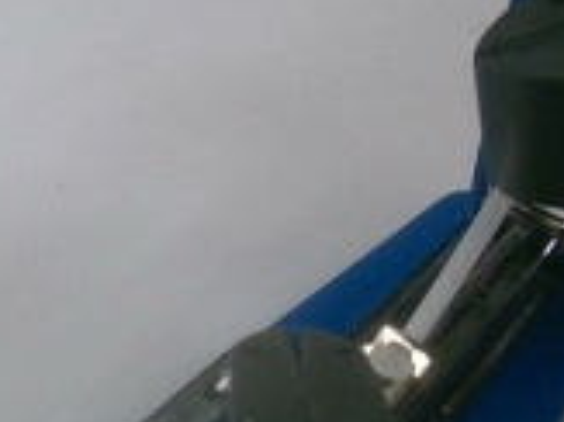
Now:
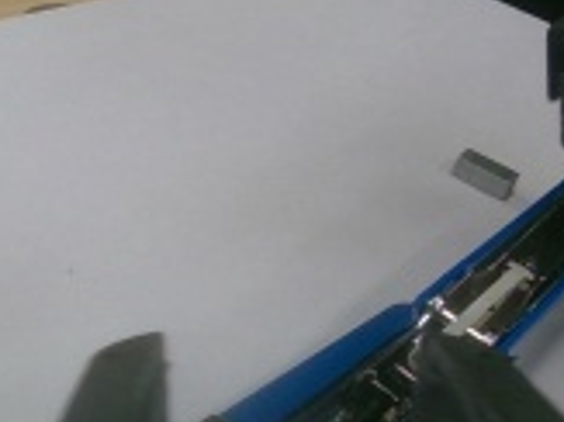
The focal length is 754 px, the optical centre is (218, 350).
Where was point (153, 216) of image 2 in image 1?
[153, 120]
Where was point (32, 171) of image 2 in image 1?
[8, 82]
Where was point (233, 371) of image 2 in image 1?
[262, 290]
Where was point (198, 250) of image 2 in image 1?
[209, 155]
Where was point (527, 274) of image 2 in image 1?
moved
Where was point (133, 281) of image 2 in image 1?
[134, 197]
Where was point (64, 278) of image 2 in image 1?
[52, 200]
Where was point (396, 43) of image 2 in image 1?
out of view
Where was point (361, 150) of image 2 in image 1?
[388, 28]
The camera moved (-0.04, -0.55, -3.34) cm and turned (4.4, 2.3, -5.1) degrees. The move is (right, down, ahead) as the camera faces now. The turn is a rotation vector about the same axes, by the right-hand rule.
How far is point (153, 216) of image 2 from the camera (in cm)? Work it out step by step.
Same point in image 1: (153, 120)
Lens distortion: small
Without the rotation = (153, 120) rotated by (-4.4, -2.3, 5.1) degrees = (142, 175)
Shift in y = 175 - 216 = -41 px
Pixels from centre = 175 - 350 = -175 px
Depth = (focal length × move down - pixels from centre × move ahead) / shift = (754 × (-0.55) - (-175) × (-3.34)) / (-41) = (-414.7 - 584.5) / (-41) = -999.2 / (-41) = 24.4 cm
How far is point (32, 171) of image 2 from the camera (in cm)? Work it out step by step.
Same point in image 1: (8, 82)
Lens distortion: small
Without the rotation = (8, 82) rotated by (-4.4, -2.3, 5.1) degrees = (3, 124)
Shift in y = 124 - 171 = -47 px
Pixels from centre = 124 - 350 = -226 px
Depth = (focal length × move down - pixels from centre × move ahead) / shift = (754 × (-0.55) - (-226) × (-3.34)) / (-47) = (-414.7 - 754.84) / (-47) = -1169.54 / (-47) = 24.9 cm
